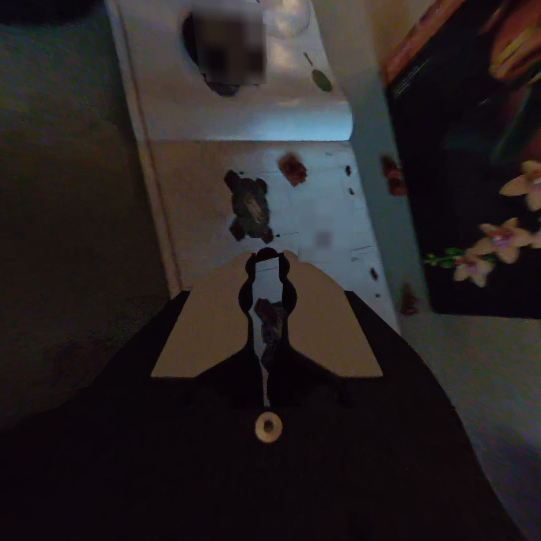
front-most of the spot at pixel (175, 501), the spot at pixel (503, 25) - the spot at pixel (175, 501)
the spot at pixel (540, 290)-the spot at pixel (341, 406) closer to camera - the spot at pixel (341, 406)
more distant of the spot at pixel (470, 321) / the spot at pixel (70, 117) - the spot at pixel (470, 321)
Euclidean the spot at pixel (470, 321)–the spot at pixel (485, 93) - 21 centimeters
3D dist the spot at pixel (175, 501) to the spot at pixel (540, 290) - 23 centimeters
